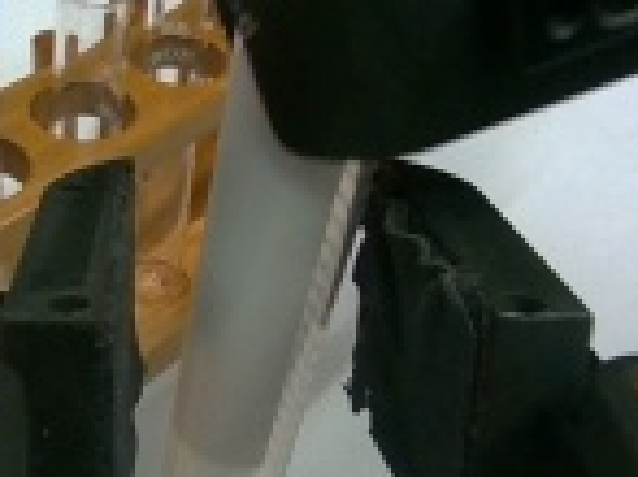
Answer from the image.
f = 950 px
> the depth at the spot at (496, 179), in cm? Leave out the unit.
35.2
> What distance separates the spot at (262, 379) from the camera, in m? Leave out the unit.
0.095
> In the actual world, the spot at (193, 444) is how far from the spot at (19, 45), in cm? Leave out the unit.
28.2
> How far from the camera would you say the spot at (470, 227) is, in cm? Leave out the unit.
9.1
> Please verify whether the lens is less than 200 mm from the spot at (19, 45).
nope
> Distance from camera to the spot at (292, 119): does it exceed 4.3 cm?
yep
